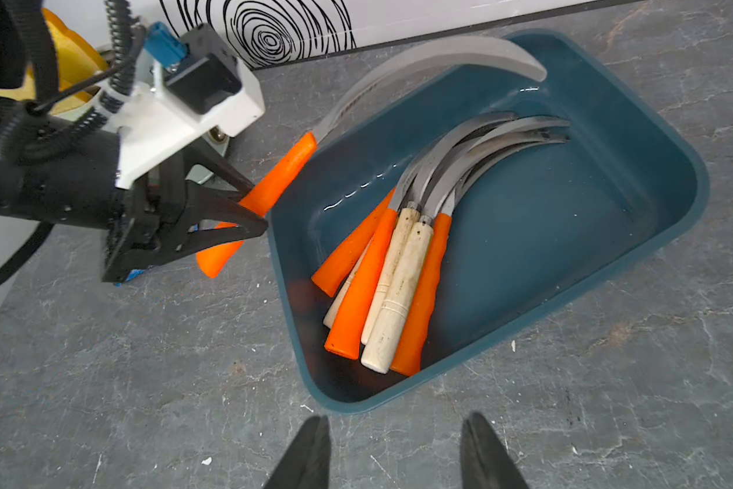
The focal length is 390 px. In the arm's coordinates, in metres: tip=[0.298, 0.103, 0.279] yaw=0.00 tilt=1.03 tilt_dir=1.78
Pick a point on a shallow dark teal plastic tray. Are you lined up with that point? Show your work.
Shallow dark teal plastic tray: pixel (577, 206)
Spot straight below the gripper: (504, 454)
Gap right in the picture ~ 0.094 m
Gap up in the picture ~ 0.192 m
Picture right, in the arm's axes = (cos(yaw), sin(yaw)) = (cos(0.00), sin(0.00)) = (1.000, 0.000)
Picture up, in the arm's axes = (-sin(yaw), cos(yaw)) = (0.000, 1.000)
Move = gap right * picture right + gap up * picture up = 0.094 * (1.000, 0.000) + 0.192 * (0.000, 1.000) = (0.094, 0.192) m
Goal = tip + move = (0.298, 0.103) + (0.094, 0.192) = (0.392, 0.295) m
Distance to move = sqrt(0.094**2 + 0.192**2) = 0.214 m
Lined up (within 0.02 m)? 0.214 >= 0.02, so no
